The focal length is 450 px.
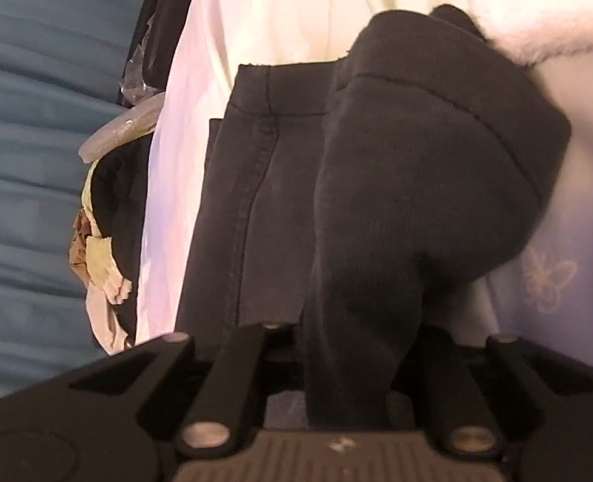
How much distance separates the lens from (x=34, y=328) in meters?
1.32

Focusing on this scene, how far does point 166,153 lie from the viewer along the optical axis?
413mm

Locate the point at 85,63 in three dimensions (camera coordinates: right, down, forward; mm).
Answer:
(-714, -563, 1299)

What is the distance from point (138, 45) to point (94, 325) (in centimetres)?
82.8

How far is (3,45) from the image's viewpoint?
114.1 centimetres

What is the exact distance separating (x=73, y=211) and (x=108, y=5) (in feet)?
2.31

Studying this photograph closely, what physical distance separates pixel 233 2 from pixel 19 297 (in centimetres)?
135.9

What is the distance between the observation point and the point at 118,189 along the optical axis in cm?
100.6

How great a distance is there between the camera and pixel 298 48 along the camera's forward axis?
232mm

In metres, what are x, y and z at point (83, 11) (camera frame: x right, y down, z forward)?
(-0.739, -0.743, 1.260)

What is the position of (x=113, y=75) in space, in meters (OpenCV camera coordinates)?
(-0.626, -0.535, 1.359)

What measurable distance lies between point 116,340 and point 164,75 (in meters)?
0.68

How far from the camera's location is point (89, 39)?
50.84 inches

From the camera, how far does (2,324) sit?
1.26 meters

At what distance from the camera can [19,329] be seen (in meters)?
1.29

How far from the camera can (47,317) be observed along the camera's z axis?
134.4 cm
